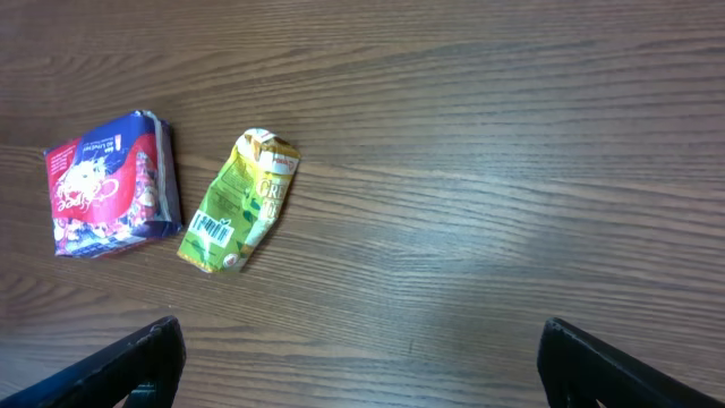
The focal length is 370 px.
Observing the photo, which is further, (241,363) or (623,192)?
(241,363)

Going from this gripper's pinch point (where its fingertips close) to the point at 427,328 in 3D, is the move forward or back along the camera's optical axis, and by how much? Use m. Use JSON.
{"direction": "forward", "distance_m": 0.215}

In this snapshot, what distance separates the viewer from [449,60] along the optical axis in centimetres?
33.5

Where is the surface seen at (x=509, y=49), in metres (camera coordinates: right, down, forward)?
(0.132, -0.134, 0.321)

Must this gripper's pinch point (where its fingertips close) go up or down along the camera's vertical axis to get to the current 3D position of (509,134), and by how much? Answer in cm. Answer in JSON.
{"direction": "up", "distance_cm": 9.2}

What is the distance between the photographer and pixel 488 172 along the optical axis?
1.025 feet

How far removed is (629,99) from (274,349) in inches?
14.67

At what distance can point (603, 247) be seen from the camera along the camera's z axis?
0.282 meters

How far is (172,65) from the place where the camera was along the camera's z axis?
0.425m

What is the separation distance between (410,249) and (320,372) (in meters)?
0.138

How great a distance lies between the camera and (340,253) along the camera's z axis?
0.340m

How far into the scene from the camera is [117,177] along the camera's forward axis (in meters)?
0.347

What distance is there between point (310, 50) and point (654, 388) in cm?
38.0

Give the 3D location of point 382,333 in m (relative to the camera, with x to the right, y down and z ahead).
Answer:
(0.020, 0.115, 0.320)

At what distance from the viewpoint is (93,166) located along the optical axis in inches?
13.91

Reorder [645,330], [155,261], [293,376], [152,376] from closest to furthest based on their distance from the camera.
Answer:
[152,376], [645,330], [293,376], [155,261]

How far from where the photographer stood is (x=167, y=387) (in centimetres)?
8.7

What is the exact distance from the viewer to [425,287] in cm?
31.4

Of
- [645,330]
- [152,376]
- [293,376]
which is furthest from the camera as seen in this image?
[293,376]

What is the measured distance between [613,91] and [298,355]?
0.351 m

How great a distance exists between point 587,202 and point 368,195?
179mm

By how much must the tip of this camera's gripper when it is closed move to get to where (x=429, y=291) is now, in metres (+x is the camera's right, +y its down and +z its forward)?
(0.061, 0.042, 0.218)

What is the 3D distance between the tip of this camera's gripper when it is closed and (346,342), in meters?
0.250

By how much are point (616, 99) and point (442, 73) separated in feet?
0.466

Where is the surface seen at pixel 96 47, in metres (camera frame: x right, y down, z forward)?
(-0.335, -0.198, 0.465)

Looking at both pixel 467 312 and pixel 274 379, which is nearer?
pixel 467 312

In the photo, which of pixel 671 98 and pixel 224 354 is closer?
pixel 671 98
